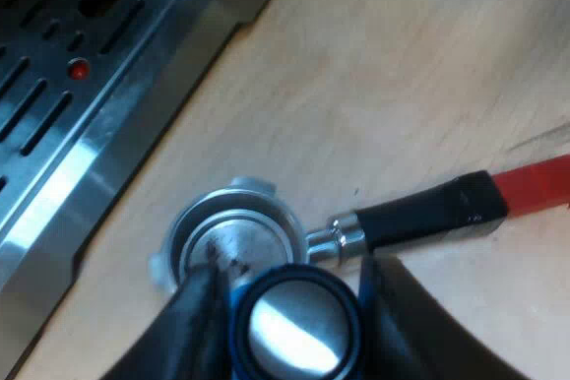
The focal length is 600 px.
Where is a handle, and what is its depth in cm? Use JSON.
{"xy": [469, 200], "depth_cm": 28.1}
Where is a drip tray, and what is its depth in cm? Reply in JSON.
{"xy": [92, 25], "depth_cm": 30.1}
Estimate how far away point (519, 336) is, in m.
0.282
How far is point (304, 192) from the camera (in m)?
0.318
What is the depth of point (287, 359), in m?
0.103
